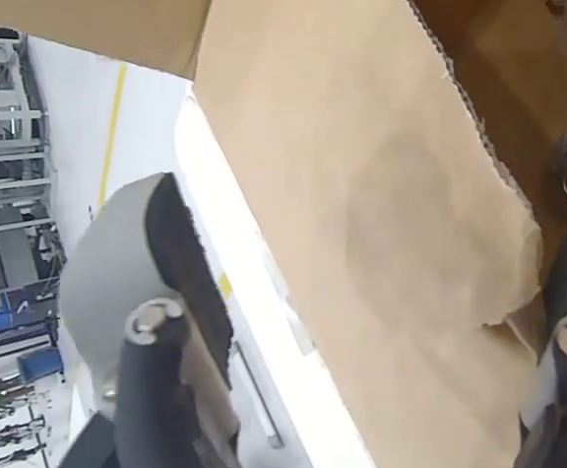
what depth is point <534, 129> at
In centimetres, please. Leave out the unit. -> 24.2
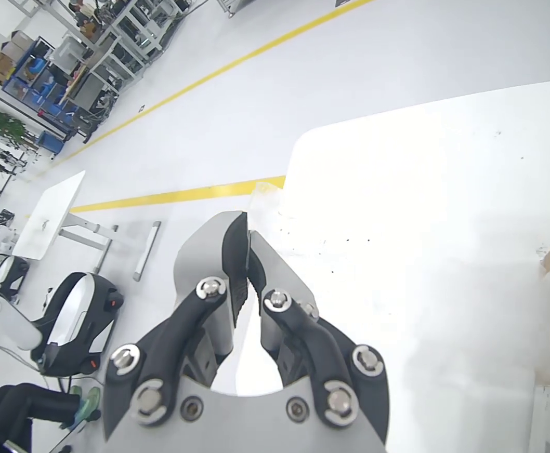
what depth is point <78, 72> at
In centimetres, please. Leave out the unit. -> 387.5
